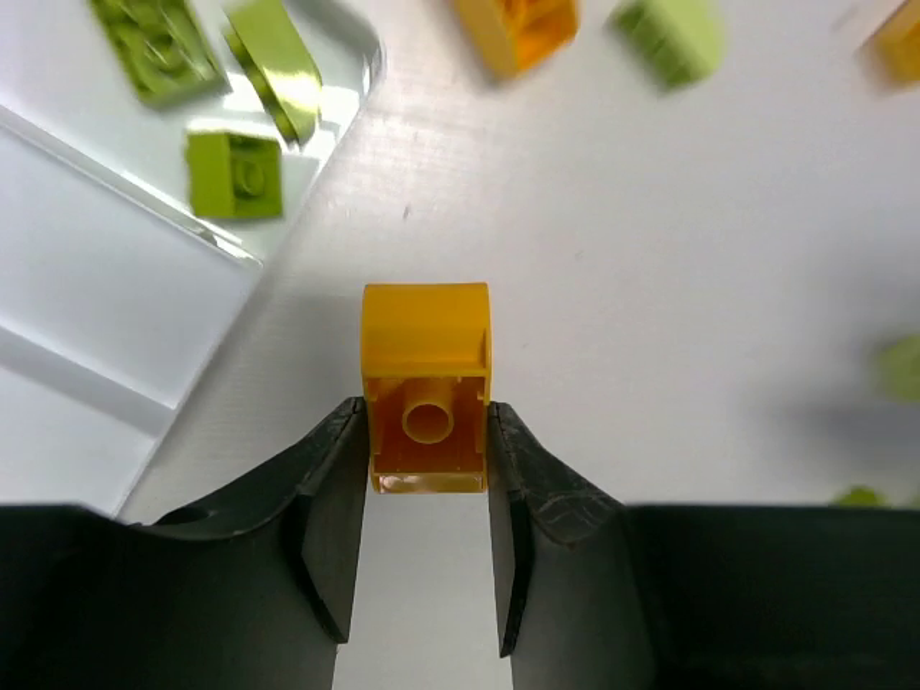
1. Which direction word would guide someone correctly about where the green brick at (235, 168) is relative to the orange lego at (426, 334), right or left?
left
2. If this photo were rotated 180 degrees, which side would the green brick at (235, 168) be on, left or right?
right
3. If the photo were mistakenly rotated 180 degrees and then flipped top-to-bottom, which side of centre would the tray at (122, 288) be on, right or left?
right
